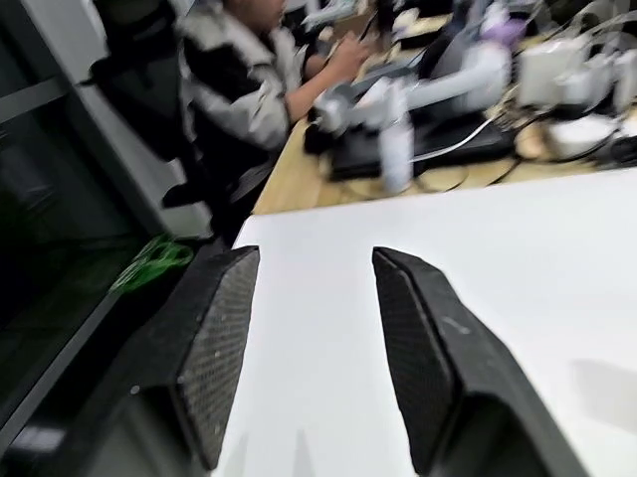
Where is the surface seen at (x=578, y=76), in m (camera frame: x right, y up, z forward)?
(0.368, 0.239, 0.418)

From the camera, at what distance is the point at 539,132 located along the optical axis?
0.45 m

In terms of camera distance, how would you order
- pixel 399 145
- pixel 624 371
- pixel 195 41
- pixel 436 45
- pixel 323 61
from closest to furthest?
pixel 624 371, pixel 399 145, pixel 436 45, pixel 195 41, pixel 323 61

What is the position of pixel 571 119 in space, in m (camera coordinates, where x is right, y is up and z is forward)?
(0.352, 0.175, 0.415)

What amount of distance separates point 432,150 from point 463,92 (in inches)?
3.79

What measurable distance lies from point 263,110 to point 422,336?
0.79m

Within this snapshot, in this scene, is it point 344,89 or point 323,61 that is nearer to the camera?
point 344,89

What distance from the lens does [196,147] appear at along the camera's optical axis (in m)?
0.95

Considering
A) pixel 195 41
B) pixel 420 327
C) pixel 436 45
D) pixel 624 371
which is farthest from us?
pixel 195 41

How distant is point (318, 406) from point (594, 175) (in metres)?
0.41

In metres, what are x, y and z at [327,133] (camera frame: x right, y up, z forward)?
(0.022, 0.221, 0.589)

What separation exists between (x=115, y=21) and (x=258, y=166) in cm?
60.9

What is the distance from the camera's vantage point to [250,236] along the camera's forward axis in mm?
429

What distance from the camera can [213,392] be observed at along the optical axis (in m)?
0.06

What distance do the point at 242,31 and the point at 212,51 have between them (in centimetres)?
10.4

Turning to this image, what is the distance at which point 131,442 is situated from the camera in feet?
0.16

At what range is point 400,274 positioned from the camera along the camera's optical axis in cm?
7.3

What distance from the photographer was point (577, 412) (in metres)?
0.19

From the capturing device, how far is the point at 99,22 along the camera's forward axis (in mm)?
829

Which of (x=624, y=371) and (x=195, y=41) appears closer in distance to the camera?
(x=624, y=371)

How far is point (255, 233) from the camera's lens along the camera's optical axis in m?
0.43

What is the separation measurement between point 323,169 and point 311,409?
1.362 ft

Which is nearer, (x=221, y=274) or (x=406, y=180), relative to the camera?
(x=221, y=274)
